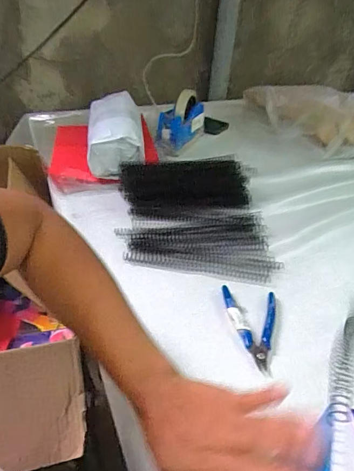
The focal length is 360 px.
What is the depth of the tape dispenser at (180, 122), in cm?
83.6
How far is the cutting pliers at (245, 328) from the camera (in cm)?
45.0
